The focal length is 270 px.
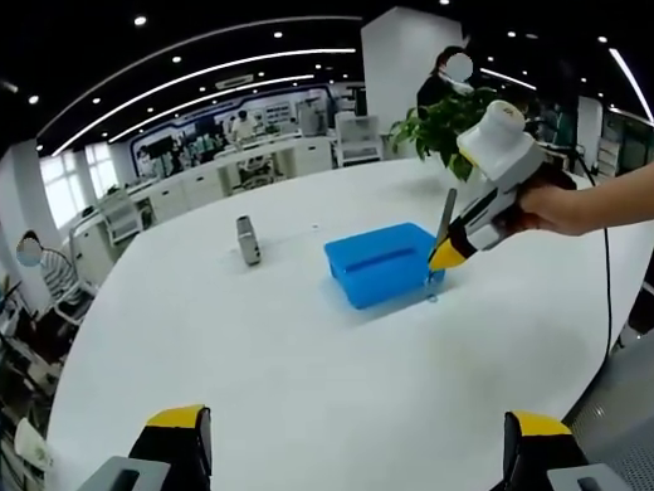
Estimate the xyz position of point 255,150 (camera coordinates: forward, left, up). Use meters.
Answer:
(2.785, 0.809, 1.075)

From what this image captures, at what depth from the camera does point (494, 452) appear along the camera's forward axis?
145 millimetres

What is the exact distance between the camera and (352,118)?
262.9cm

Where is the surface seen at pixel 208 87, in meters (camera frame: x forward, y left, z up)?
(4.508, 2.583, 3.400)

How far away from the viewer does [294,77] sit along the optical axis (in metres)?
4.930

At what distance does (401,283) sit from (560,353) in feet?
0.796

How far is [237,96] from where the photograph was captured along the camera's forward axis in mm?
4808

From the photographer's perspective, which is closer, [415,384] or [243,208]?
[415,384]

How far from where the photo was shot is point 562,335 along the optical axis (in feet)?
0.759

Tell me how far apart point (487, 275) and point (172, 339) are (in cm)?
51.7

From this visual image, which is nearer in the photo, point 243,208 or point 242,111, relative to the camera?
point 243,208

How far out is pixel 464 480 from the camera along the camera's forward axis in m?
0.133

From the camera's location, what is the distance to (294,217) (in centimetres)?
69.7

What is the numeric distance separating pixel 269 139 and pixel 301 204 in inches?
167.67

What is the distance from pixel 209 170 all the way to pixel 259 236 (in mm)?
2096

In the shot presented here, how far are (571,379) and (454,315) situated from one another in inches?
7.17

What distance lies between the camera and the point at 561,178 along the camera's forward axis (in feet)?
0.626

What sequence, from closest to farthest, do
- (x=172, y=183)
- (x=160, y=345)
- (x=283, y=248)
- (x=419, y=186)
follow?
(x=160, y=345), (x=283, y=248), (x=419, y=186), (x=172, y=183)

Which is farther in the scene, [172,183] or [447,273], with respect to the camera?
[172,183]

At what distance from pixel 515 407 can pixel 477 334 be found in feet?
0.358

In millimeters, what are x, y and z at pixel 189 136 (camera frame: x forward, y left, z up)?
(4620, 2854, 2300)

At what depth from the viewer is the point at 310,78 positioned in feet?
16.457

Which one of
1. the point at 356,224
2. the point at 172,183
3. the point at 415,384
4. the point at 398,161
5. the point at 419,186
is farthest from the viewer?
the point at 172,183
